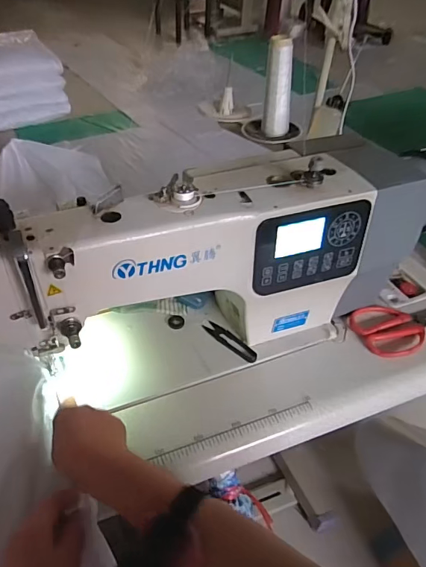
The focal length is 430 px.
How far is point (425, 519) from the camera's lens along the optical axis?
0.829 m

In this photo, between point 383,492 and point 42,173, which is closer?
point 383,492

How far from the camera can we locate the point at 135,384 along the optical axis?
1.896 ft

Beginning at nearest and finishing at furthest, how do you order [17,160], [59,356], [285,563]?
[285,563] → [59,356] → [17,160]

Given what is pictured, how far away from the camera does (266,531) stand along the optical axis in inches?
13.10

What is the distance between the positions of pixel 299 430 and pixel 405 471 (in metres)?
0.469

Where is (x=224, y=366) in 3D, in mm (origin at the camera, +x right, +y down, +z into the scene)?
(15, 119, 601)

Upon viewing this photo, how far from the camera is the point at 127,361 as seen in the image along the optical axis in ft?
1.973

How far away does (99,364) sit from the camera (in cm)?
59.3

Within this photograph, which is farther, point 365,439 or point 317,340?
point 365,439

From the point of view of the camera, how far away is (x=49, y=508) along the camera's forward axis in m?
0.368

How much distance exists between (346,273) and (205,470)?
31.1 cm

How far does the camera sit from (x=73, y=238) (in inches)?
16.57

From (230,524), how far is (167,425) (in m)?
0.200

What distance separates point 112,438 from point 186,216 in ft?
0.810

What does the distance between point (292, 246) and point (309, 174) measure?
3.24 inches

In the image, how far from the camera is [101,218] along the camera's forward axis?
17.84 inches

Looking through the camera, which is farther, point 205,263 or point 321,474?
point 321,474

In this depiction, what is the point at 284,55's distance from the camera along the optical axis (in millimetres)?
841

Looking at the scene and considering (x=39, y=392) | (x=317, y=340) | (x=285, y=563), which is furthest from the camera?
(x=317, y=340)

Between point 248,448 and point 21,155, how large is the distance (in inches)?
38.91

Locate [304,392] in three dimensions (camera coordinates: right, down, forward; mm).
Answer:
(119, 145, 567)

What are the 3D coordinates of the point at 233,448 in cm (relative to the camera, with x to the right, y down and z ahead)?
(2.5, 20.6, 51.8)
